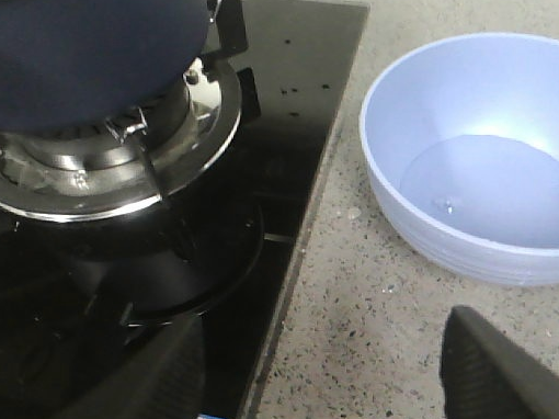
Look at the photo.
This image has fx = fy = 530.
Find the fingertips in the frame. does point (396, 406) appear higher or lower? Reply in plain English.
In the frame, point (396, 406) appears lower than the fingertips.
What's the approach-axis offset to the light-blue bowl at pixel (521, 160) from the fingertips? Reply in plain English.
About 8.4 inches along the axis.
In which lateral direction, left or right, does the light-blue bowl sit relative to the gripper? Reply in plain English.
My answer: right.
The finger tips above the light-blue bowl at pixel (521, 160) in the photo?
No.
